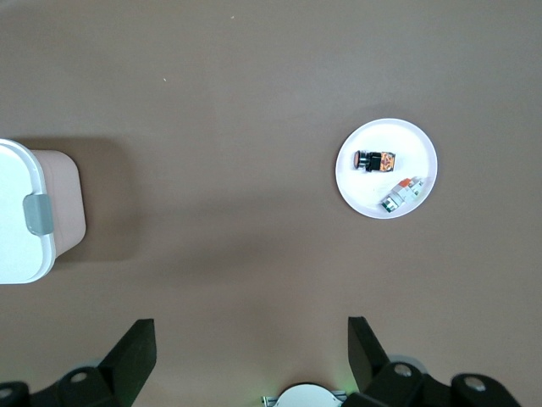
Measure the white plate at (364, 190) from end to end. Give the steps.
True size ≈ 18.5 cm
Edges: (335, 168), (437, 168)
Size in the image = 437 - 335 = 102 px
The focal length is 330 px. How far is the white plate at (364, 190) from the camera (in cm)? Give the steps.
Distance = focal length × true size / size in the image = 330 × 18.5 / 102 = 59.9 cm
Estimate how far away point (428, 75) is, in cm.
58.2
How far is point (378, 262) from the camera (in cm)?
65.5
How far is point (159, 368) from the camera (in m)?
0.735
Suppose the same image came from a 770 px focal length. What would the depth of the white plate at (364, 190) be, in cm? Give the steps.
Distance = focal length × true size / size in the image = 770 × 18.5 / 102 = 139.7 cm
